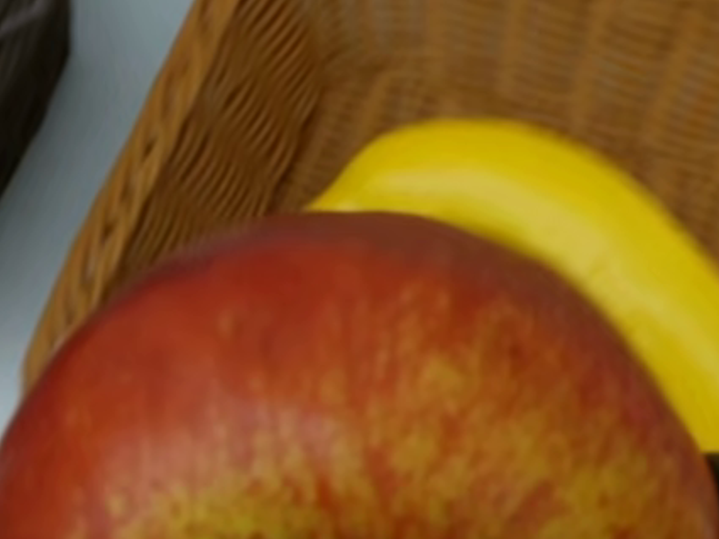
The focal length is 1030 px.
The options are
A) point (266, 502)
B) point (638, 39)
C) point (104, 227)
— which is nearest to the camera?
point (266, 502)

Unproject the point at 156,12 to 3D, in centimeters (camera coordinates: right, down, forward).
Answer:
(-7.4, -9.4, 37.3)

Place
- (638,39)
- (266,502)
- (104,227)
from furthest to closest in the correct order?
(638,39)
(104,227)
(266,502)

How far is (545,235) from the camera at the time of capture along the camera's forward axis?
26.2 cm

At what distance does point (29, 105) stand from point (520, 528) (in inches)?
11.50

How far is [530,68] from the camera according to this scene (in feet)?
1.101

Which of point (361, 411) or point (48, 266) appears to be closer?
point (361, 411)

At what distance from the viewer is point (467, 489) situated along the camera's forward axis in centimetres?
7.9

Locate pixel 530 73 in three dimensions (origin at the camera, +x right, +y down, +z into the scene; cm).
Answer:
(5.6, -6.4, 33.7)

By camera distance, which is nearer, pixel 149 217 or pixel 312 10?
pixel 149 217

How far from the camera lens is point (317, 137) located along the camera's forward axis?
34.8 cm

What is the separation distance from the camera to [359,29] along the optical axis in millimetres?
340

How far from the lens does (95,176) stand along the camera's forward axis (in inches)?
13.86

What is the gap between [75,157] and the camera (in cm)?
35.4

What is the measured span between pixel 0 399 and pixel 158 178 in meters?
0.103

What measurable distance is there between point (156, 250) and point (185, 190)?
0.019 meters

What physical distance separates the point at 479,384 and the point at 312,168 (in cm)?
26.8

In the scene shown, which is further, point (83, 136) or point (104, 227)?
point (83, 136)

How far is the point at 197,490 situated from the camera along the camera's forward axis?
78mm

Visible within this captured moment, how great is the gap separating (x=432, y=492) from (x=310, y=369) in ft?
0.043

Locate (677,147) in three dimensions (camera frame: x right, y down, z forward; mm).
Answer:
(104, -40, 341)

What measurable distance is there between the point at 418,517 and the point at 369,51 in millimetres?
286

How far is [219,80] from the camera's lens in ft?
0.961
